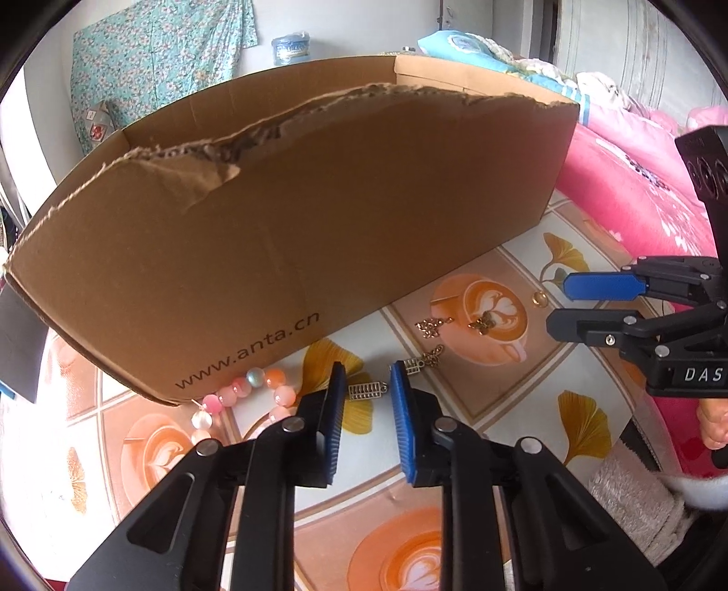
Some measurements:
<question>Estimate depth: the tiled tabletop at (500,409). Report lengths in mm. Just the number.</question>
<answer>117</answer>
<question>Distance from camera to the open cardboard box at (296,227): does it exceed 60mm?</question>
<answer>Yes.</answer>
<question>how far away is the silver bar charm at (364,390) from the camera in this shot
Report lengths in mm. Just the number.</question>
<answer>127</answer>
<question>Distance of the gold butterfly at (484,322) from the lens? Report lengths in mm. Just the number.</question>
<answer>148</answer>
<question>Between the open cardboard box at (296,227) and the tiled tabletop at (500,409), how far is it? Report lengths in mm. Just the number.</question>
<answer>120</answer>
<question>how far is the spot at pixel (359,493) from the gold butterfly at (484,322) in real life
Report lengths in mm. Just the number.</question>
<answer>110</answer>
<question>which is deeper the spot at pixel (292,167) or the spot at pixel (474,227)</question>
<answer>spot at pixel (474,227)</answer>
